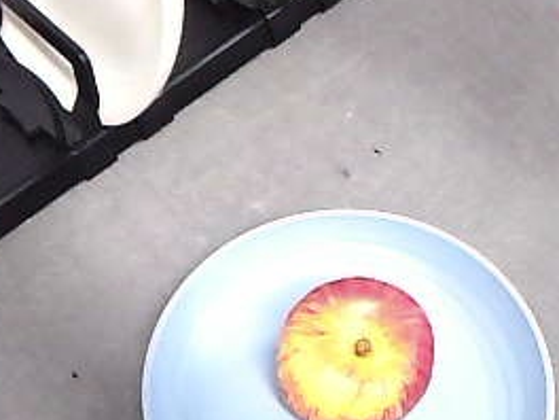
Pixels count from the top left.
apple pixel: 356,355
